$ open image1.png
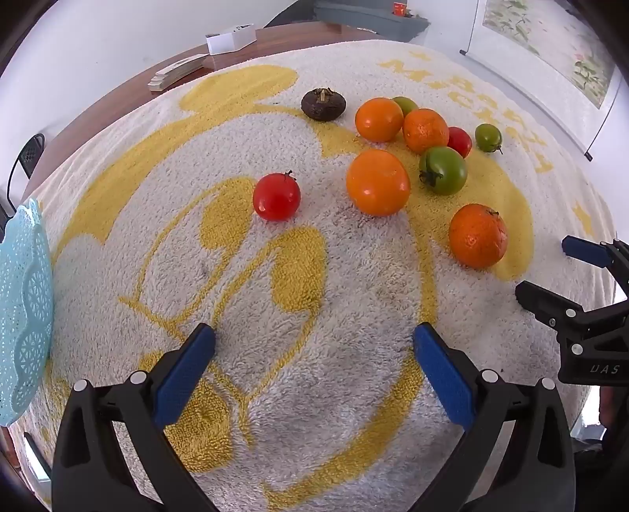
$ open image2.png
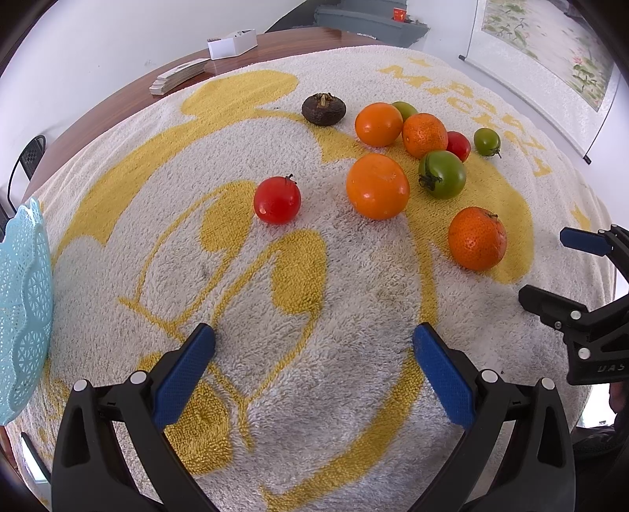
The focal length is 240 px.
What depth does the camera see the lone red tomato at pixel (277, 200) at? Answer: 4.9 inches.
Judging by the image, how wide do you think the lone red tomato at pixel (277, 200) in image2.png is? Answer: 1.0 inches.
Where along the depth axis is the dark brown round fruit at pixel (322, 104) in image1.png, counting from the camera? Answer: 6.8 inches.
